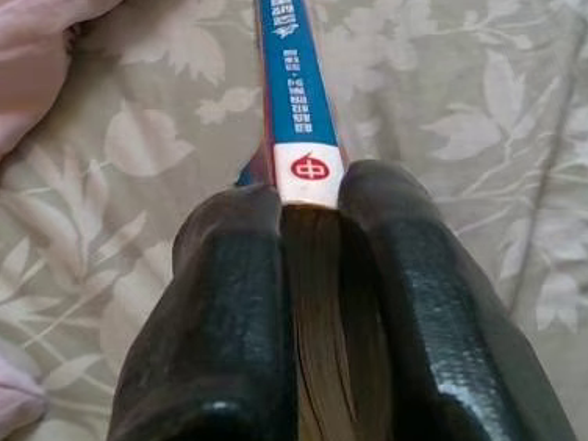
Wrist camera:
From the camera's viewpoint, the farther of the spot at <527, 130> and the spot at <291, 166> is the spot at <527, 130>.
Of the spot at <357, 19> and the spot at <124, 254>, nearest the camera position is the spot at <124, 254>.
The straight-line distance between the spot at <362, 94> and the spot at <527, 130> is 3.8 inches.
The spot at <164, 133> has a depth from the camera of 14.2 inches.
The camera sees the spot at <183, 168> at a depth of 13.8 inches.
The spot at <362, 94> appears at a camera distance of 14.4 inches.
